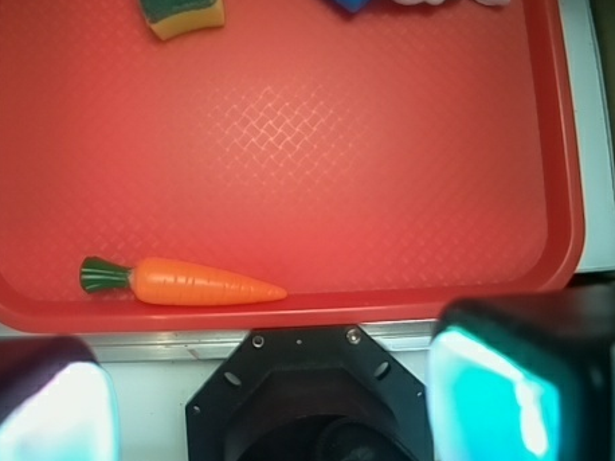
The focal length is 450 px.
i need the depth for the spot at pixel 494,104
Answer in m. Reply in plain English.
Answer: Looks like 0.315 meters.
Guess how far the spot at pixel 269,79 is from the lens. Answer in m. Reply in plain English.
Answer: It's about 0.298 meters away.
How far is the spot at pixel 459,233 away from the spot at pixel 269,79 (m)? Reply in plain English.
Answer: Just about 0.168 meters.
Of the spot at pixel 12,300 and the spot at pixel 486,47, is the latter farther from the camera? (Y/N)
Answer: Y
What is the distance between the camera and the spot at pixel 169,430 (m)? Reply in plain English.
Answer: Approximately 0.286 meters.
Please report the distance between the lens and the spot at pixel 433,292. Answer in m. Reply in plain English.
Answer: Roughly 0.302 meters.
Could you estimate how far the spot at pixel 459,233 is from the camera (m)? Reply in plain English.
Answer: I'd estimate 0.310 meters.
